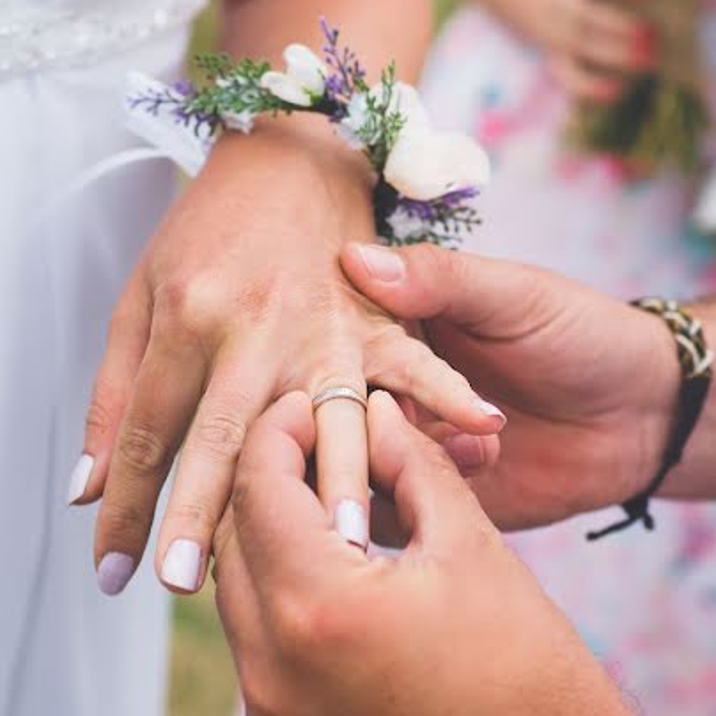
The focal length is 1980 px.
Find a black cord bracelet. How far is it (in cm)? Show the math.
Location: (683, 404)
Endpoints: (642, 525), (692, 316)
Apparent span = √((692 - 642)² + (525 - 316)²) = 215 px
Actual span ≈ 7.5 cm
Distance from the camera = focal length × actual span / apparent span = 1980 × 7.5 / 215 = 69.1 cm
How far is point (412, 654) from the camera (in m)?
0.475
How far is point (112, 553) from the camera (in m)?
0.561
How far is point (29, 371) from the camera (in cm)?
64.9
